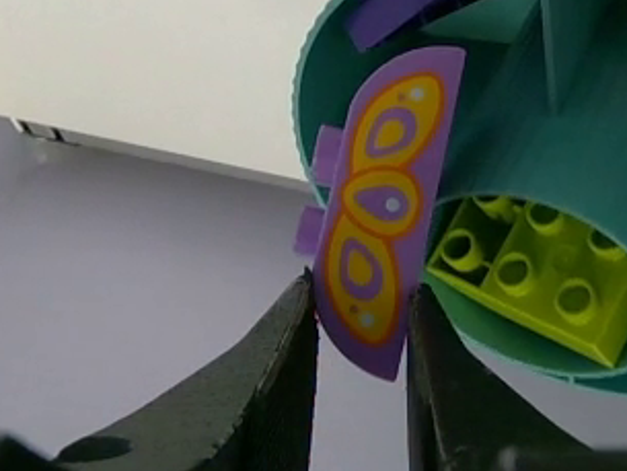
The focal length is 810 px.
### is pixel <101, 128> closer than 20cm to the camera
no

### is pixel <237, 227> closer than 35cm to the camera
no

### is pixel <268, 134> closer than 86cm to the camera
yes

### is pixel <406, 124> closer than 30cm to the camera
yes

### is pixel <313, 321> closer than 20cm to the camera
yes

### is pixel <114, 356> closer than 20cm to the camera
no

